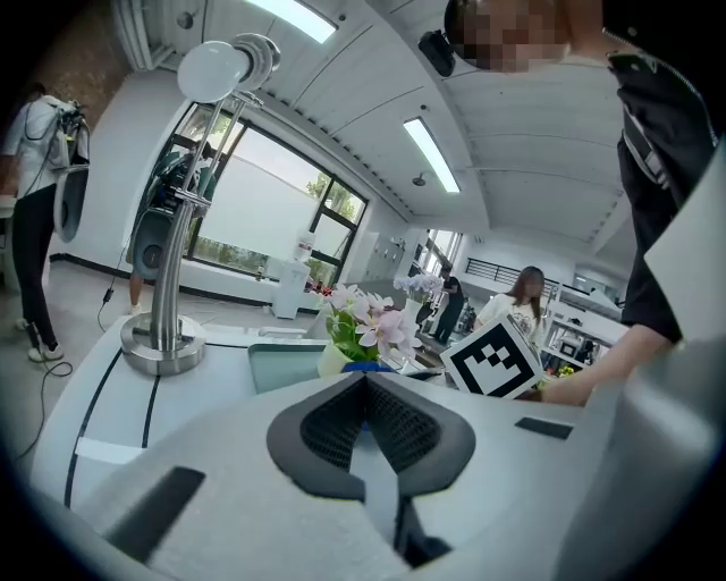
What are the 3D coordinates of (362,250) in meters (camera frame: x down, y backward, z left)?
(-0.749, -3.247, 0.017)

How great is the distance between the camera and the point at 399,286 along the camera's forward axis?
0.612 m

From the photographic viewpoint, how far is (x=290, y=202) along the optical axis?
260.2 cm

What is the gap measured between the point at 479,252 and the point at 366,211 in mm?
6058

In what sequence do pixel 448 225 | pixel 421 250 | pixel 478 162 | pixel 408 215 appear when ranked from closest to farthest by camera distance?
pixel 478 162
pixel 448 225
pixel 408 215
pixel 421 250

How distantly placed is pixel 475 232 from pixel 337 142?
302.9 cm

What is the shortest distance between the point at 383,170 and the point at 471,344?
339.7 cm

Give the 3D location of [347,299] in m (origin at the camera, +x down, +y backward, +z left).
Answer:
(0.021, -0.350, 0.032)

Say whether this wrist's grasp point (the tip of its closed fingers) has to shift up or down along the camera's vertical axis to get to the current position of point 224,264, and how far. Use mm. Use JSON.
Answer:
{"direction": "up", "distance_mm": 427}

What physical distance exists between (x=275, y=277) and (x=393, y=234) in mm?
2718

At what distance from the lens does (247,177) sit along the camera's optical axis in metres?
2.028

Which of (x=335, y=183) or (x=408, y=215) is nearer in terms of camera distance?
(x=335, y=183)

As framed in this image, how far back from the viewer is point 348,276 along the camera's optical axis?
336.4cm

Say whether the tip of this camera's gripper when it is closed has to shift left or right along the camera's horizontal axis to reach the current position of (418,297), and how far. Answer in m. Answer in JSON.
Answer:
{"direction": "right", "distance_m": 0.173}

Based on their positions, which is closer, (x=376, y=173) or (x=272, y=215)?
(x=272, y=215)

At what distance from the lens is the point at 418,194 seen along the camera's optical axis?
3.075 metres

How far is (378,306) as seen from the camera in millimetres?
322

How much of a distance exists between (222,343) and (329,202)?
130.13 inches

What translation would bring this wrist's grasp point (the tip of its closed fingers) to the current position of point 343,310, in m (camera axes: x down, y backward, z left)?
(-0.014, -0.198, 0.045)

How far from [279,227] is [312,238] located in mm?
748

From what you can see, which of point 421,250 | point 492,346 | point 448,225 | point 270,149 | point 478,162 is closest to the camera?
point 492,346

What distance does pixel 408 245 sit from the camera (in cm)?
431.5

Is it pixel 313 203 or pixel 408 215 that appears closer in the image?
pixel 313 203

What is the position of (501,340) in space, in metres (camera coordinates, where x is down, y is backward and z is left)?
(0.042, -0.113, -0.112)

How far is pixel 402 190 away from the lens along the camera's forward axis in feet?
10.314

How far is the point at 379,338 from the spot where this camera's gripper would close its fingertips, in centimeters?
14.4

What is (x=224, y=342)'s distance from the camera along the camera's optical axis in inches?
11.31
